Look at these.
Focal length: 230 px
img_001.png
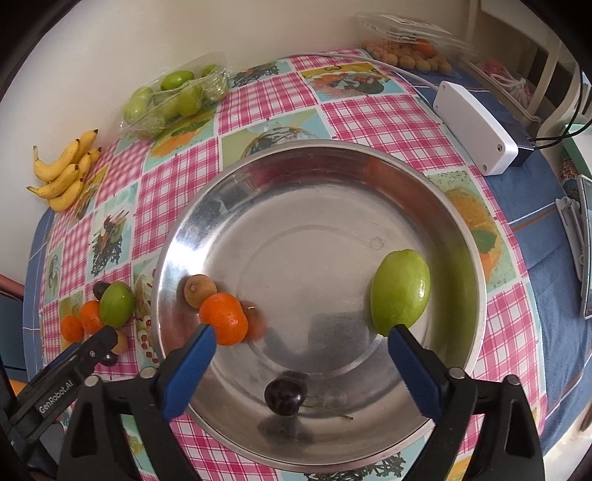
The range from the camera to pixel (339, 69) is 25 cm.
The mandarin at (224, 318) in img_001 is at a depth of 13 cm.
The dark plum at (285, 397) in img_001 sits 13 cm from the camera.
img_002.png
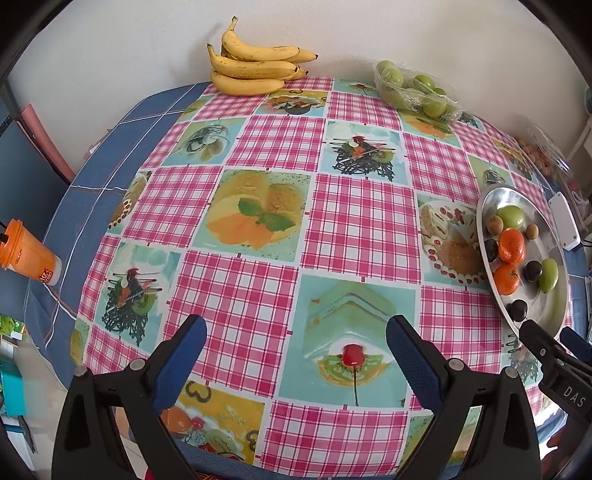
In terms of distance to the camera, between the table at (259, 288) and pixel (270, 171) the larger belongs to pixel (270, 171).
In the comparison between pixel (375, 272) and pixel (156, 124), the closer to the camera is pixel (375, 272).
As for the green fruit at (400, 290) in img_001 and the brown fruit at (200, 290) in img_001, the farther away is the brown fruit.
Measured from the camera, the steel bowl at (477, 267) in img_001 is 11 cm away.
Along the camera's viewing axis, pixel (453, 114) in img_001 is 17 cm out.
